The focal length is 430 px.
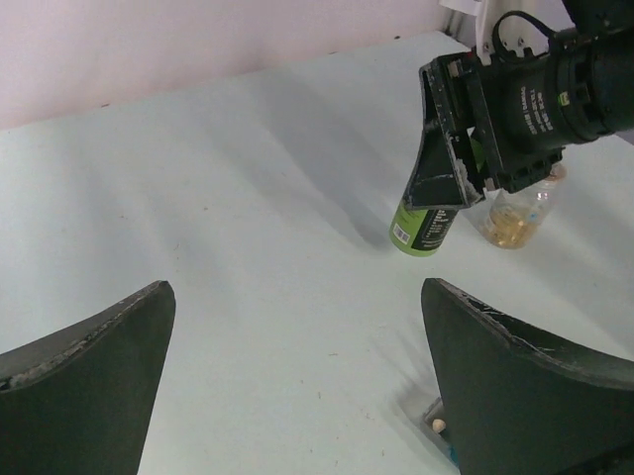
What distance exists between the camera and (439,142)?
30.6 centimetres

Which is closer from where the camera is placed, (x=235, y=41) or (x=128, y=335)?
(x=128, y=335)

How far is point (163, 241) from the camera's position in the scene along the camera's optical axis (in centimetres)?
42.4

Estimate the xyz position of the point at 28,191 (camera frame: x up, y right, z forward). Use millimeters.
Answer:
(51, -317, 453)

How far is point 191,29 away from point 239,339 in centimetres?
45.4

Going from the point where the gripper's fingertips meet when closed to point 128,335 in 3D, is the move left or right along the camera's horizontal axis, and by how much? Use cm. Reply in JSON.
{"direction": "left", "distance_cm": 4.2}

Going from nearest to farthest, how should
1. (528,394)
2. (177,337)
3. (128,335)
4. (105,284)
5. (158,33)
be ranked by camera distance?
(528,394), (128,335), (177,337), (105,284), (158,33)

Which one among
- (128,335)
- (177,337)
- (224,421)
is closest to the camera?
(128,335)

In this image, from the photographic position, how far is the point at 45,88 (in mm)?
531

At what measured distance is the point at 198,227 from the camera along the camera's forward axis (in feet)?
1.450

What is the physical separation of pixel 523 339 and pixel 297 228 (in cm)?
36.8

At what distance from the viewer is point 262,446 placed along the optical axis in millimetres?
308

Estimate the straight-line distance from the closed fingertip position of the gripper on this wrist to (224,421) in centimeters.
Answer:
21.6

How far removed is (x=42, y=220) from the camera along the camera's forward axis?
42.8cm

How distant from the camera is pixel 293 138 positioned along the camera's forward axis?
558mm

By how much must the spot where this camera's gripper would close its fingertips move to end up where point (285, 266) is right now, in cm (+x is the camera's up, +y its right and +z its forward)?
(-1.0, -2.4, 26.9)

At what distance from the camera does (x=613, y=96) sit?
0.734ft

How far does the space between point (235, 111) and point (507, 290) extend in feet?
1.350

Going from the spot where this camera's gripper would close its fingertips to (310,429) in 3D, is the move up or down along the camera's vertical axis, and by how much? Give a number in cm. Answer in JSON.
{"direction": "down", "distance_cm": 12.6}

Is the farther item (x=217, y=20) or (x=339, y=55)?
(x=339, y=55)

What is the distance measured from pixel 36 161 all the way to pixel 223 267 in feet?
0.913

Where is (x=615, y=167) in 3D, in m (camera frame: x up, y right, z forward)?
(0.093, 0.397, 0.576)

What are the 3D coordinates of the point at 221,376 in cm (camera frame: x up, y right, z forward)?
(-11.2, -7.7, 33.9)

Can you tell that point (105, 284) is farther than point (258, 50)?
No

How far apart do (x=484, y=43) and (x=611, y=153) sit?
0.438m

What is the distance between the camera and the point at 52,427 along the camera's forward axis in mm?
76
